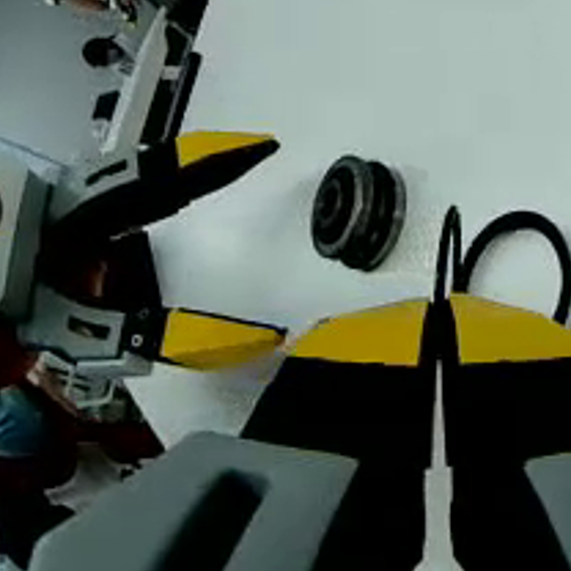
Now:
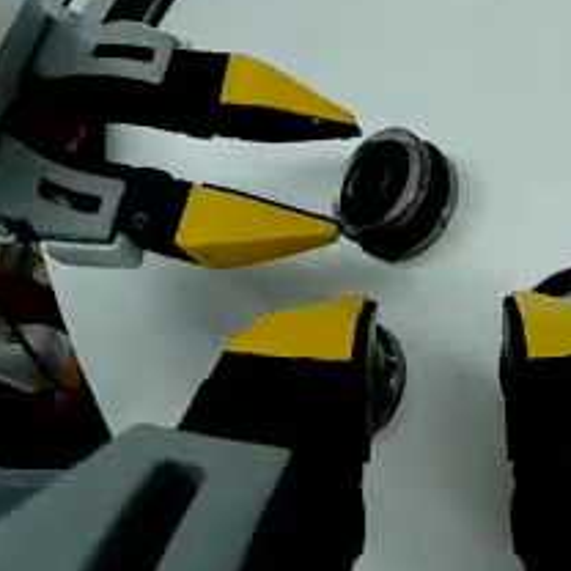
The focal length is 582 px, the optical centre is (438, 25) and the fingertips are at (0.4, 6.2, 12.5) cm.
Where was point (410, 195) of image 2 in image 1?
[359, 207]
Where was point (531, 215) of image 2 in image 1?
[459, 191]
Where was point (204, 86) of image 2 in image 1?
[168, 163]
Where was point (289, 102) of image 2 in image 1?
[223, 145]
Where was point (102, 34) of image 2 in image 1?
[90, 168]
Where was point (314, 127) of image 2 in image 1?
[247, 156]
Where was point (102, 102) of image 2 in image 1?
[101, 220]
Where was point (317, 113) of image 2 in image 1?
[244, 144]
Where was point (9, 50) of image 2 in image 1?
[27, 212]
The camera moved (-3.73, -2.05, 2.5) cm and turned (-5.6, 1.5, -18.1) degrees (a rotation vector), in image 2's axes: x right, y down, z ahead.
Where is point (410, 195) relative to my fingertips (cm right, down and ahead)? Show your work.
Same point in image 1: (359, 207)
Lens distortion: small
Corrected for the turn = (359, 207) rotated by (5.6, -1.5, 18.1) degrees = (303, 113)
Disparity in x = 303 − 410 = -107 px
Pixels from centre = 303 − 438 = -135 px
Depth = (focal length × move right − pixels from centre × move ahead) ÷ disparity = (582 × (-3.73) − (-135) × 2.5) ÷ (-107) = (-2170.86 − (-337.5)) ÷ (-107) = -1833.36 ÷ (-107) = 17.1 cm
Right of the camera = (x − centre x) × depth ÷ focal length = (410 − 438) × 17.1 ÷ 582 = -0.8 cm
Down from the camera = (y − centre y) × depth ÷ focal length = (195 − 25) × 17.1 ÷ 582 = 5.0 cm
From the fingertips = (right, down, depth) − fingertips = (-0.8, 5.0, 17.1) − (0.4, 6.2, 12.5) = (-1.2, -1.2, 4.6) cm
Between the fingers? no
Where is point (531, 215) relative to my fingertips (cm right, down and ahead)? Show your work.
Same point in image 1: (459, 191)
Lens distortion: small
Corrected for the turn = (459, 191) rotated by (5.6, -1.5, 18.1) degrees = (401, 128)
Disparity in x = 401 − 531 = -130 px
Pixels from centre = 401 − 438 = -37 px
Depth = (focal length × move right − pixels from centre × move ahead) ÷ disparity = (582 × (-3.73) − (-37) × 2.5) ÷ (-130) = (-2170.86 − (-92.5)) ÷ (-130) = -2078.36 ÷ (-130) = 16.0 cm
Right of the camera ≈ 2.7 cm
Down from the camera ≈ 5.5 cm
From the fingertips = (right, down, depth) − fingertips = (2.7, 5.5, 16.0) − (0.4, 6.2, 12.5) = (2.3, -0.7, 3.5) cm
Between the fingers? no
